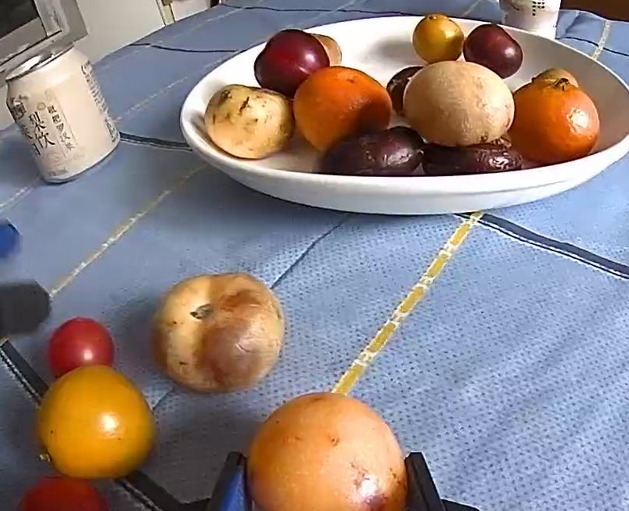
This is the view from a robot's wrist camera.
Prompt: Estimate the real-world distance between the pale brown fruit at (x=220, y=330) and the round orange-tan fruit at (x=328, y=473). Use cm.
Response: 6.0

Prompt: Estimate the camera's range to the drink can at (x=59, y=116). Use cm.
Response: 28.1

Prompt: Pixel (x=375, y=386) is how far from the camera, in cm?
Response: 15.1

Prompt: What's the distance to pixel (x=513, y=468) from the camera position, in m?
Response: 0.121

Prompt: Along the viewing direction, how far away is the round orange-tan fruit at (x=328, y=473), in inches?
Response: 3.9

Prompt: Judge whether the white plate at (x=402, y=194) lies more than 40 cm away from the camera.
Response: no

